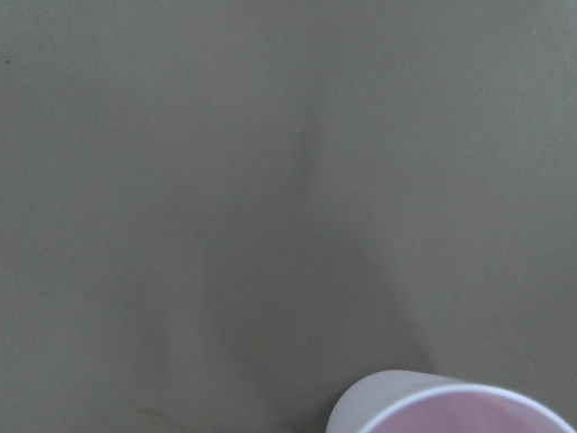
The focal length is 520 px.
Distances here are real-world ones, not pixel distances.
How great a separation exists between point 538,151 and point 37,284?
219 mm

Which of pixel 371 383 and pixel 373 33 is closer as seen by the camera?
pixel 371 383

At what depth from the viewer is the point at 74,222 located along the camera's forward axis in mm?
215

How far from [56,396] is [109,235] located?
6.8 cm

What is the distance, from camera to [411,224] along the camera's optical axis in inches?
8.59

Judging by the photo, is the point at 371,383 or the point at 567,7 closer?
the point at 371,383

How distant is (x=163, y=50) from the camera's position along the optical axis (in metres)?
0.225

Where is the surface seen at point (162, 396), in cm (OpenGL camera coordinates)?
(-5.1, -7.3, -20.7)

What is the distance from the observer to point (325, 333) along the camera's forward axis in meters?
0.212

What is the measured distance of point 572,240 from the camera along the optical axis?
219mm

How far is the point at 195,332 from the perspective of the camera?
0.210 m

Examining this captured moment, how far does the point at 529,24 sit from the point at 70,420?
257 mm

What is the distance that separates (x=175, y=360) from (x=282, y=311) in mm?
48

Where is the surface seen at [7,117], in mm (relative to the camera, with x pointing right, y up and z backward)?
(-119, 42, -220)

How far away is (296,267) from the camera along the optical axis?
0.705 feet

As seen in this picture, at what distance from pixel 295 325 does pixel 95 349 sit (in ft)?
0.269

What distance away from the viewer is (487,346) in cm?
21.2

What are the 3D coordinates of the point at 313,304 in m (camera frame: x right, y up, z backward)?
(0.010, -0.037, -0.213)

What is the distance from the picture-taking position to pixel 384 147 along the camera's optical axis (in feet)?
0.729

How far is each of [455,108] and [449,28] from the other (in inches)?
1.42

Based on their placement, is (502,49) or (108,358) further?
(502,49)
